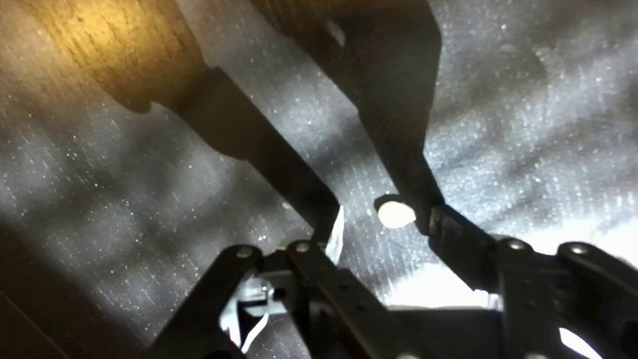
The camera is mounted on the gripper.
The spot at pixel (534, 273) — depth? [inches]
4.0
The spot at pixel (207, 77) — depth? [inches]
5.6
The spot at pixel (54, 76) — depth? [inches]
5.5
